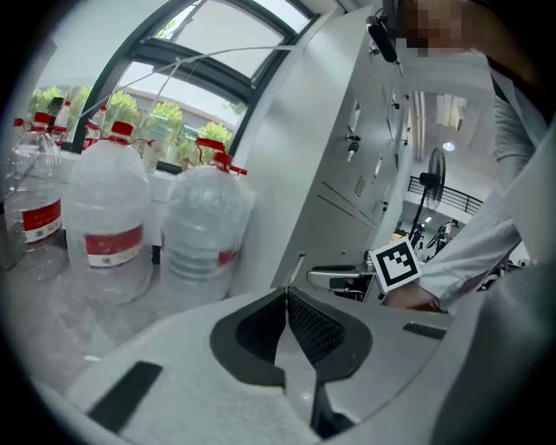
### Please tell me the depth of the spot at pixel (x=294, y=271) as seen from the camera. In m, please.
That's 0.338 m.

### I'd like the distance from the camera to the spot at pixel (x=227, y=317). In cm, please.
Close to 6.0 cm.

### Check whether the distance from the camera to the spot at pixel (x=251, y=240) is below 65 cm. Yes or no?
yes

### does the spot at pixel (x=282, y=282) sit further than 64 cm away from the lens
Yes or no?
no

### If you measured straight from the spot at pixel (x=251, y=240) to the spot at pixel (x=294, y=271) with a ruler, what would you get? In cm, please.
It comes to 15.8 cm.

